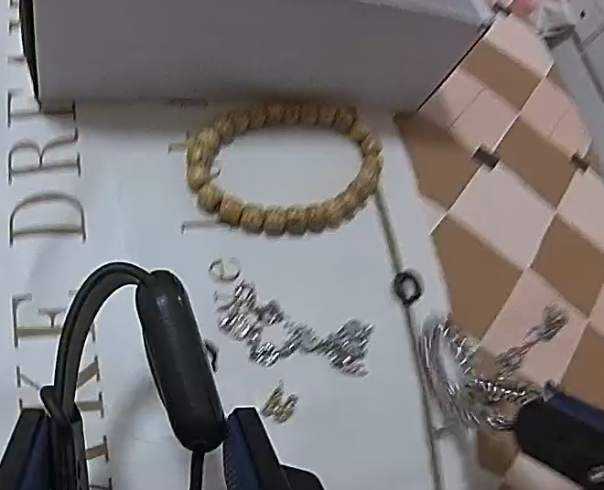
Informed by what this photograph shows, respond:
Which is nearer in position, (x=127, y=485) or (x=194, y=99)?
(x=127, y=485)

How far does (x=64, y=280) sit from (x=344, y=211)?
114 mm

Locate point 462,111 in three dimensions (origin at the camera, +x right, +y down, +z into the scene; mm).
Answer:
(90, -71, 291)

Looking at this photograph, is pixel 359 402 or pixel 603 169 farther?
pixel 603 169

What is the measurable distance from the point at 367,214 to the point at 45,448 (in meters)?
0.172

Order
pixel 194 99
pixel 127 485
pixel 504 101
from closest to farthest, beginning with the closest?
pixel 127 485, pixel 194 99, pixel 504 101

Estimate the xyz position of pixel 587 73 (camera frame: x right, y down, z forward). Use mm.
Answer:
(493, -278, 820)

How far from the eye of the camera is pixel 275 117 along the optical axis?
23.6 centimetres

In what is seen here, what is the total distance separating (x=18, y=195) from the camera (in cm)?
18.7

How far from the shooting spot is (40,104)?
0.204 metres

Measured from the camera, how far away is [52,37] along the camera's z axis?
0.560ft

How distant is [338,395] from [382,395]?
20 millimetres

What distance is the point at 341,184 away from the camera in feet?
0.791

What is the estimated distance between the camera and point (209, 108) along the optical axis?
23.1cm

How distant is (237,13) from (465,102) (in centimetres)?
15.8

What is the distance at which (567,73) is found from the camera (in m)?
0.859

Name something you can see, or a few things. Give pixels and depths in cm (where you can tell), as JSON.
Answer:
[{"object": "small black ring", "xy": [406, 287]}, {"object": "black fitness band", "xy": [178, 359]}, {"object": "open white cardboard box", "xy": [223, 40], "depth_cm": 19.6}, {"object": "wooden bead bracelet", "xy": [283, 171]}]

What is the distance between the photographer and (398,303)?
0.752 ft
